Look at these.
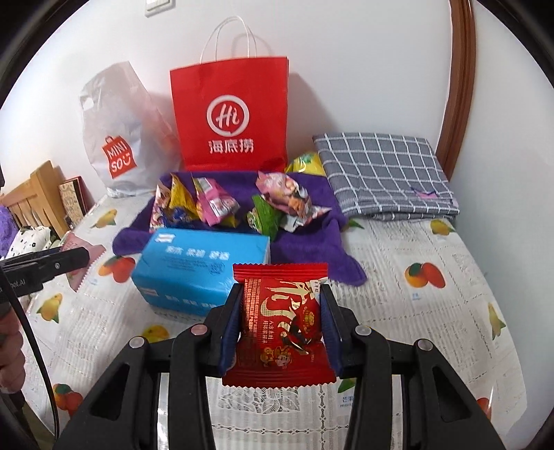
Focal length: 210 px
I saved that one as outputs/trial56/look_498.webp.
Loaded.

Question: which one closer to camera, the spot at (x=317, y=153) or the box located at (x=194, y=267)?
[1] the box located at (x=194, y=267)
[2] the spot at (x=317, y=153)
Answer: 1

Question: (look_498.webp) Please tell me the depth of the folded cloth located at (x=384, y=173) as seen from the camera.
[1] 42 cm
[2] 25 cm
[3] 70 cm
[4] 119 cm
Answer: 1

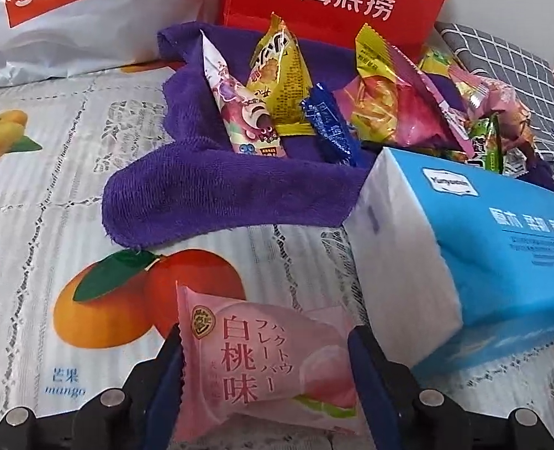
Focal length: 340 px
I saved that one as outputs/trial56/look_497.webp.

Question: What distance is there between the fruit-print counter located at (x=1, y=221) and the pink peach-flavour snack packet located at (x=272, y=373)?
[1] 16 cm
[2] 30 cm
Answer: 1

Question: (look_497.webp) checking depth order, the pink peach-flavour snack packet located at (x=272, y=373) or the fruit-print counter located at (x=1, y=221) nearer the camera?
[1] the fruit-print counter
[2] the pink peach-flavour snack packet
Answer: 2

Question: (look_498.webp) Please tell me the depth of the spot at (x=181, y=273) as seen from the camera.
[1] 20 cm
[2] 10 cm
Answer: 1

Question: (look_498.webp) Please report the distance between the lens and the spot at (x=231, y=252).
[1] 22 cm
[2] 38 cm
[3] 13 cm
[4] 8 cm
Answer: 1

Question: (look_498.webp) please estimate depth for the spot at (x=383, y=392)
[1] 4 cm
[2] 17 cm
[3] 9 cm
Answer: 1

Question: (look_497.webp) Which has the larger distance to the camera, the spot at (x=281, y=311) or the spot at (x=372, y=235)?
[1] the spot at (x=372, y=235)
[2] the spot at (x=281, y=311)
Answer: 1

